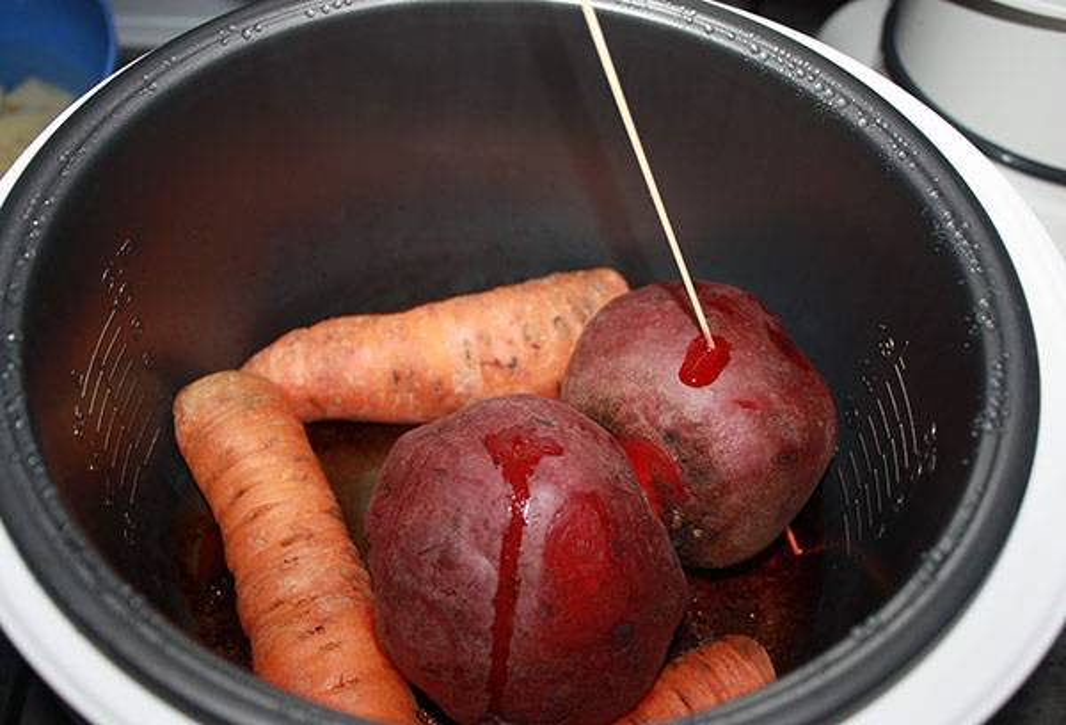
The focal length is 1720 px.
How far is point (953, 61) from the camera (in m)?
0.587
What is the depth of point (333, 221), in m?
0.585
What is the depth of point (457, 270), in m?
0.609
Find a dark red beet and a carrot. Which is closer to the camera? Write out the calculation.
Dark red beet: at (708, 414), depth ≈ 51.2 cm
Carrot: at (439, 350), depth ≈ 58.1 cm
Comparison: 51.2 < 58.1
Closer: dark red beet
